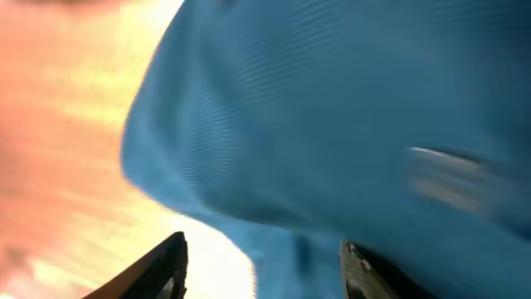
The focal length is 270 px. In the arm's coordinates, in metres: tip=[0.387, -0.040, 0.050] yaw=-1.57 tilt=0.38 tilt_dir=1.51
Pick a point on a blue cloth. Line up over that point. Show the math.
Blue cloth: at (295, 88)
Where the gripper would land: (300, 178)
Gap right in the image ≈ -0.005 m
Gap up in the image ≈ 0.045 m
Image right, in the arm's axes = (cos(yaw), sin(yaw)) = (cos(-1.57), sin(-1.57)) = (0.001, -1.000)
Image up, in the arm's axes = (-sin(yaw), cos(yaw)) = (1.000, 0.001)
Move = gap right * image right + gap up * image up = -0.005 * (0.001, -1.000) + 0.045 * (1.000, 0.001) = (0.045, 0.005) m
Goal = tip + move = (0.387, -0.040) + (0.045, 0.005) = (0.432, -0.035) m
Length of the move = sqrt(0.045^2 + 0.005^2) = 0.045 m
Lined up to begin with (within 0.02 m)? 0.045 >= 0.02, so no
